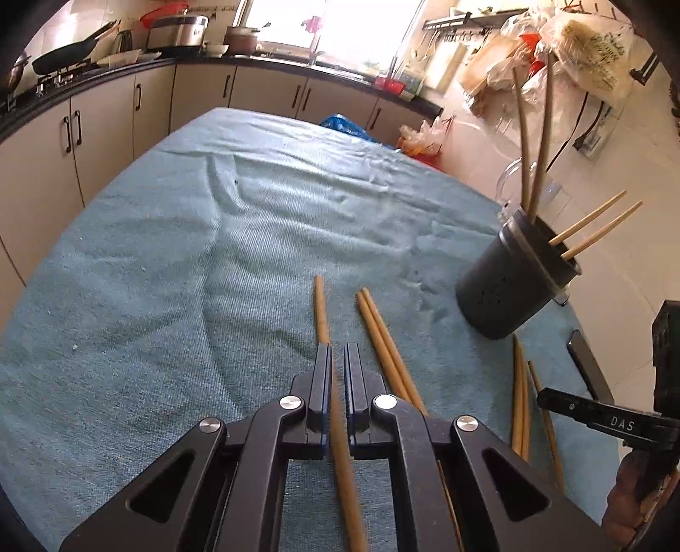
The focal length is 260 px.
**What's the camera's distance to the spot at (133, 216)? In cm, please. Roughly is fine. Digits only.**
15

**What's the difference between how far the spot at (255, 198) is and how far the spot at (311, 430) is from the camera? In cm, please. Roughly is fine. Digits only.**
14

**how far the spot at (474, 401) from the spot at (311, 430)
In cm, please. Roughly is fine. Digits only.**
14

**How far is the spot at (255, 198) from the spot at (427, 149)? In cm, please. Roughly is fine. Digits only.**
110

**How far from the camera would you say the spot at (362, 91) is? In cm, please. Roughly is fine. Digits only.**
104

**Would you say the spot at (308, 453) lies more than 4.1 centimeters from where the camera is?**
Yes.

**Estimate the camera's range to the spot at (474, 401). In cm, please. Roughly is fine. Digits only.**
15

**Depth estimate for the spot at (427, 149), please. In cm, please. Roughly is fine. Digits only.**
104

